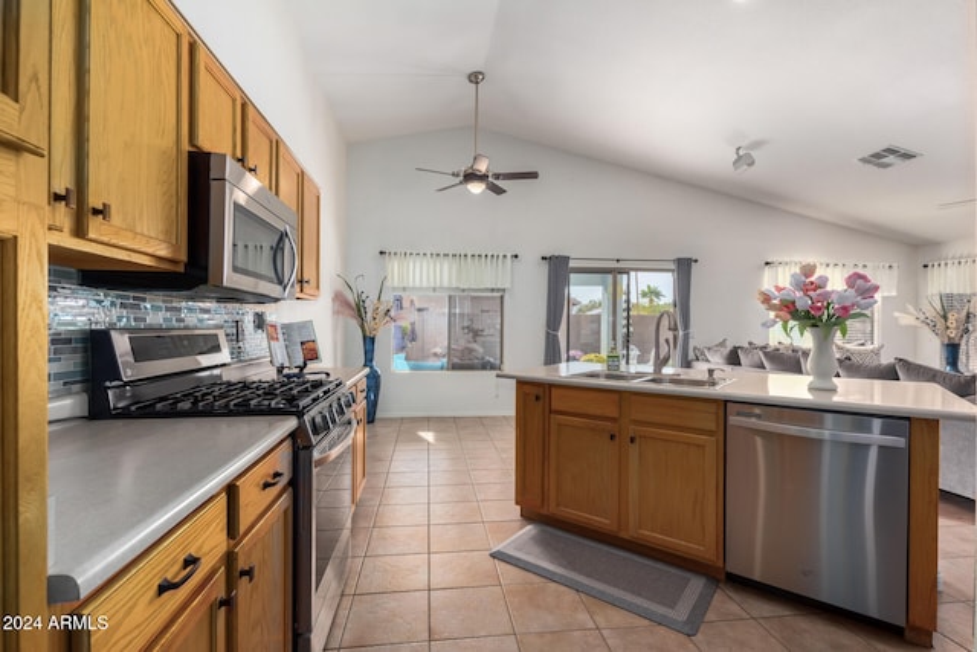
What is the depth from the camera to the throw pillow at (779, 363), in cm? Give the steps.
Edges: (761, 358), (801, 362)
Physical size parallel to the image plane ≈ 36.0 cm
Apparent size = sqrt((801 - 761)^2 + (362 - 358)^2) = 40 px
Focal length ≈ 460 px
Depth = focal length * physical size / apparent size = 460 * 36.0 / 40 = 414.0 cm
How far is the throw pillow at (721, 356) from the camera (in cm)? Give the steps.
Edges: (705, 355), (738, 355)
Physical size parallel to the image plane ≈ 34.1 cm
Apparent size = 738 - 705 = 33 px
Depth = focal length * physical size / apparent size = 460 * 34.1 / 33 = 475.3 cm
